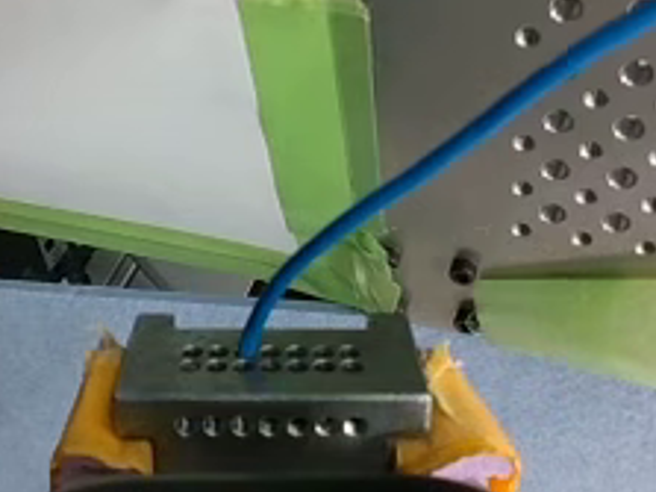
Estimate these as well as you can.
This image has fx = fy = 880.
[INFO] the point at (619, 110) observed depth (inches): 10.8
[INFO] camera proximity the point at (404, 145) vs the point at (316, 275): point at (404, 145)
[INFO] the point at (7, 410) or the point at (169, 13) in front: point at (169, 13)
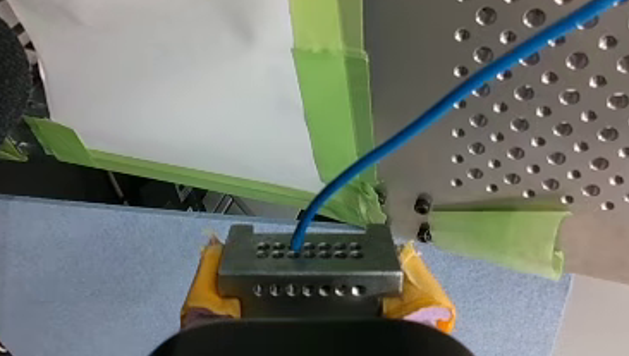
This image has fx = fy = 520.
[INFO] the green tape at (337, 100) observed depth (inches): 12.2
[INFO] camera proximity the point at (406, 97) vs the point at (169, 79): point at (406, 97)
[INFO] the point at (174, 33) or the point at (38, 121) in front: point at (174, 33)
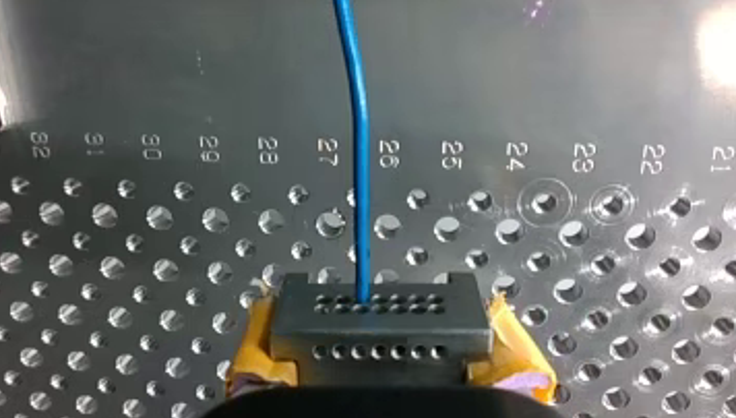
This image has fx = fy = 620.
[INFO] the point at (724, 259) observed depth (inches): 7.8
[INFO] camera proximity the point at (726, 48) vs the point at (199, 166): point at (726, 48)
[INFO] the point at (327, 352) or the point at (172, 17) in front: point at (327, 352)
